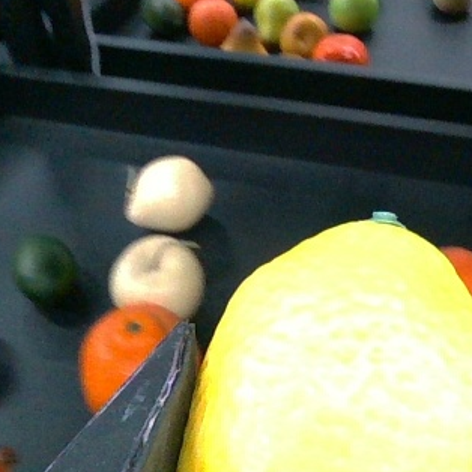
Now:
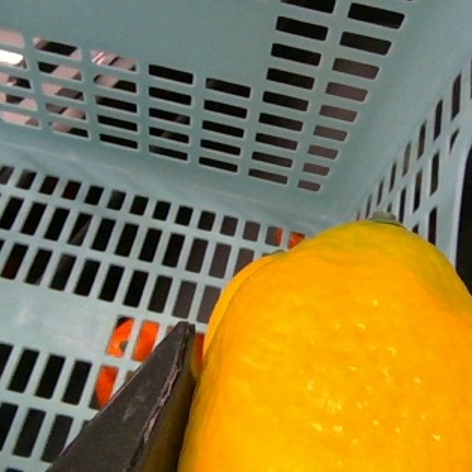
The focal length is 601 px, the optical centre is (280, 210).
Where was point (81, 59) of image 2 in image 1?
out of view
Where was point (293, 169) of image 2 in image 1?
out of view
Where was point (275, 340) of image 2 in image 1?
moved
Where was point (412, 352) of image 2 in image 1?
moved
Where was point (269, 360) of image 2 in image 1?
moved
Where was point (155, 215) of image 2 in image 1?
out of view
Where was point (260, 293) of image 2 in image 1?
moved
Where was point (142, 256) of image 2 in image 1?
out of view
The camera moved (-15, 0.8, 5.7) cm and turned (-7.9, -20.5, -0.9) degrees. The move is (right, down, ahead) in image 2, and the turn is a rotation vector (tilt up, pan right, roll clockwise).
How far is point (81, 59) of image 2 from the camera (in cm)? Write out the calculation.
Same point in image 1: out of view, so can't triangulate
Depth: about 29.5 cm
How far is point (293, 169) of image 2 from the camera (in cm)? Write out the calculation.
Same point in image 1: out of view, so can't triangulate
Depth: about 33.9 cm
